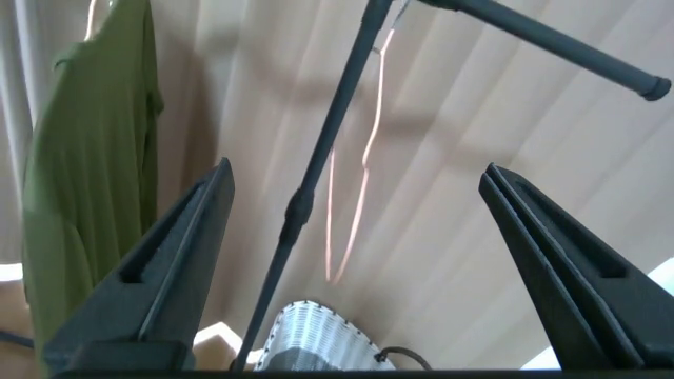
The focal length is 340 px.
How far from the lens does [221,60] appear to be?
0.612 metres

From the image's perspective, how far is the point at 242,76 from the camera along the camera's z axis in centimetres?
63.0

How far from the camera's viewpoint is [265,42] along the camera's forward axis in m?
0.590

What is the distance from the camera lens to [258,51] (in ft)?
1.968

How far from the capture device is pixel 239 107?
66.7cm

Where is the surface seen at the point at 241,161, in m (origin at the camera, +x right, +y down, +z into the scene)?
(-0.200, -0.061, 0.731)

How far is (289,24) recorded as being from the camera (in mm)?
568

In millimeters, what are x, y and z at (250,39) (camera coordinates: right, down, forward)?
(-148, -262, 590)

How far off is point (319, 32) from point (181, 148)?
1.264 ft

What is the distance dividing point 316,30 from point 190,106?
0.963 ft

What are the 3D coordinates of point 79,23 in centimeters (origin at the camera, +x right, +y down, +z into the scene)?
(-44.5, -28.9, 58.4)

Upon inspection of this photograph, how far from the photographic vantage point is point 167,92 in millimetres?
655

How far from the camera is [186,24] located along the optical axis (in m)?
0.573

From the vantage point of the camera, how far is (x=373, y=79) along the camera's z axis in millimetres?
575
